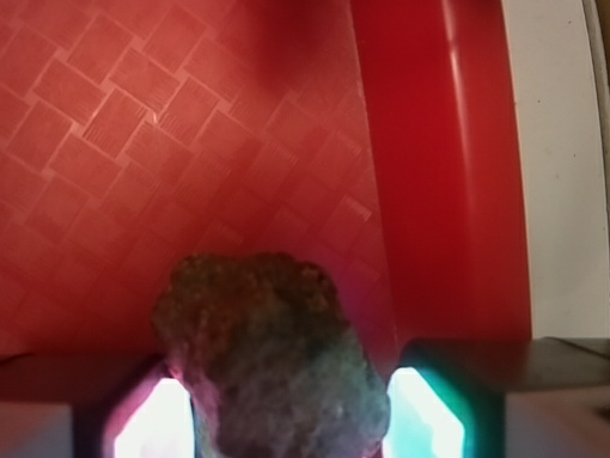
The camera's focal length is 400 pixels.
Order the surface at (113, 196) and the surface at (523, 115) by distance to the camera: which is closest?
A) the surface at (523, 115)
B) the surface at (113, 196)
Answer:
B) the surface at (113, 196)
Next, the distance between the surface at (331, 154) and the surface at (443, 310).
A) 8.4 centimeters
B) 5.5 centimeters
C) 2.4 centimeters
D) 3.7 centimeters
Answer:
D) 3.7 centimeters
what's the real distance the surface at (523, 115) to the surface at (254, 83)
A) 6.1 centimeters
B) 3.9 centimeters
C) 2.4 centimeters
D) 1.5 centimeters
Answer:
A) 6.1 centimeters
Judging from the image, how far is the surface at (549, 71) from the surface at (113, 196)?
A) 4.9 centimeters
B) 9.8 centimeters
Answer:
B) 9.8 centimeters
